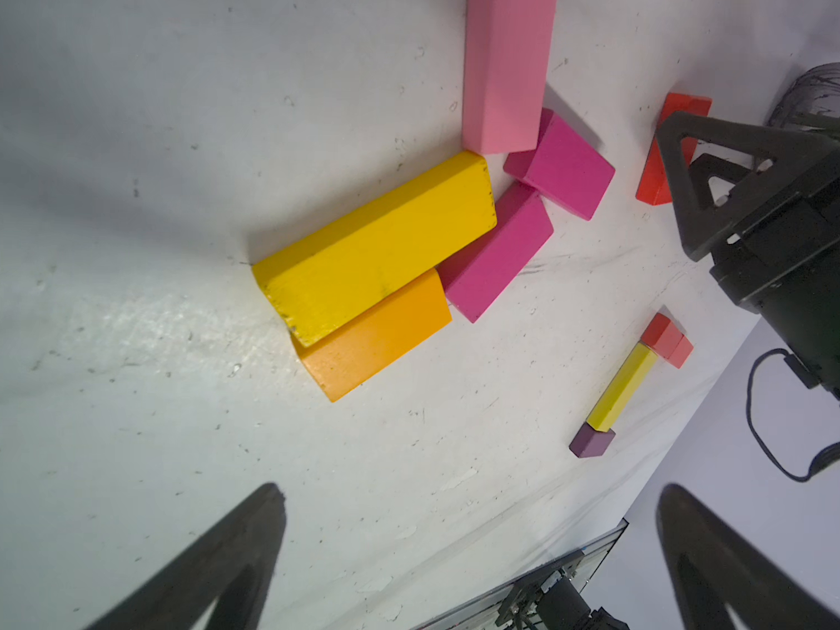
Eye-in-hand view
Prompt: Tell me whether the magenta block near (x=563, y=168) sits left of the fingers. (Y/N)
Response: N

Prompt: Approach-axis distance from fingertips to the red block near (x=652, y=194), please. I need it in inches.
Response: 6.6 in

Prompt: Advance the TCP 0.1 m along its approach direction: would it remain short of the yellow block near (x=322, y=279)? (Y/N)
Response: N

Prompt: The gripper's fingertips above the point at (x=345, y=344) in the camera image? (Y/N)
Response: N

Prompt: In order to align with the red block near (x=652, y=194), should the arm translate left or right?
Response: right

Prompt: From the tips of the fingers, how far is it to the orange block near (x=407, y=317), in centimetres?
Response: 7.7 cm

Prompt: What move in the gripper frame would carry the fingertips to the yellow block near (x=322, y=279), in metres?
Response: left by 0.051 m, up by 0.035 m, forward by 0.051 m

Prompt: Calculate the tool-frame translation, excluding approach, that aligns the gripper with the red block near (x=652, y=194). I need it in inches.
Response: right by 4.3 in, up by 1.4 in

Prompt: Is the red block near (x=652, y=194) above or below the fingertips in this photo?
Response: above

